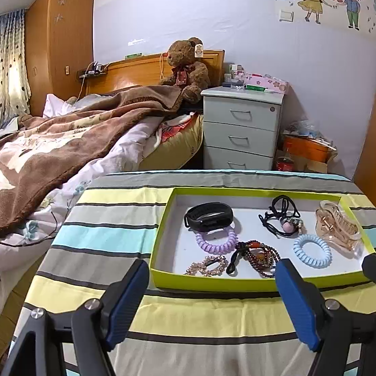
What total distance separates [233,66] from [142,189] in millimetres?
1240

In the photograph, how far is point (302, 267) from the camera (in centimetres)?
21.0

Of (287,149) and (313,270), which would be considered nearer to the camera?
(313,270)

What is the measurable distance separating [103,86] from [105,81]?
6.4 cm

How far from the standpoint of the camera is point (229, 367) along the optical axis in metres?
0.129

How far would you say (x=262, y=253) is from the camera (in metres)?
0.224

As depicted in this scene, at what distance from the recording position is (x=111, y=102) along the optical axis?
117.8cm

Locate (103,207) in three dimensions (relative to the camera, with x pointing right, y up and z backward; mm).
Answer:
(-144, -30, -335)

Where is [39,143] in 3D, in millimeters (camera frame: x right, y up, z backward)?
(-792, 249, -881)

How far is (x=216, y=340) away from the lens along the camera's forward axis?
0.154 metres

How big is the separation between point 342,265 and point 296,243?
7.5 centimetres

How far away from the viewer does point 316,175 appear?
0.396 metres

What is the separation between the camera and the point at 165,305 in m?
0.188

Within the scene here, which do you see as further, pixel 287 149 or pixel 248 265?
pixel 287 149

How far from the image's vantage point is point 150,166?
831mm

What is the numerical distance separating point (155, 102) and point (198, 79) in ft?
0.986
